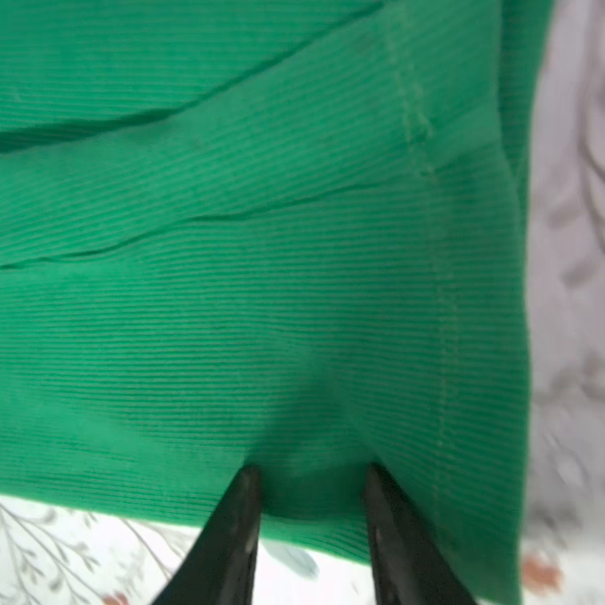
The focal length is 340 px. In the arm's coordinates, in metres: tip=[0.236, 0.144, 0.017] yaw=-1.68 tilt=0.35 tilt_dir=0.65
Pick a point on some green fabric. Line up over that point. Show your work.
Green fabric: pixel (181, 217)
Spot straight below the gripper: (311, 487)
Gap right in the picture ~ -0.032 m
Gap up in the picture ~ 0.069 m
Picture right, in the arm's axes = (cos(yaw), sin(yaw)) = (cos(-1.68), sin(-1.68)) = (-0.109, -0.994)
Picture up, in the arm's axes = (-sin(yaw), cos(yaw)) = (0.994, -0.109)
Move = gap right * picture right + gap up * picture up = -0.032 * (-0.109, -0.994) + 0.069 * (0.994, -0.109) = (0.072, 0.024) m
Goal = tip + move = (0.236, 0.144) + (0.072, 0.024) = (0.308, 0.168) m
Length of the move = sqrt(0.072**2 + 0.024**2) = 0.076 m
Lined up to begin with (within 0.02 m)? 0.076 >= 0.02, so no
